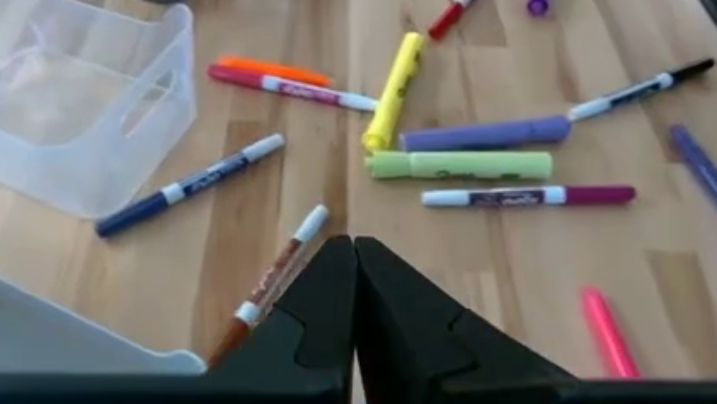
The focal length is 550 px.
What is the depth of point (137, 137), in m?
0.34
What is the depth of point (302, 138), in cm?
39.5
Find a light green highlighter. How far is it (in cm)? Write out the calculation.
Pixel: (392, 164)
Endpoints: (367, 165), (552, 165)
Size in pixels = 552 - 367 = 185 px
Actual size ~ 12.1 cm
Depth = focal length * actual size / size in pixels = 550 * 12.1 / 185 = 36.0 cm
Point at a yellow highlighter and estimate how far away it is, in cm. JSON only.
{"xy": [406, 62], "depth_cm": 42.2}
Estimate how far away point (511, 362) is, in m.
0.06
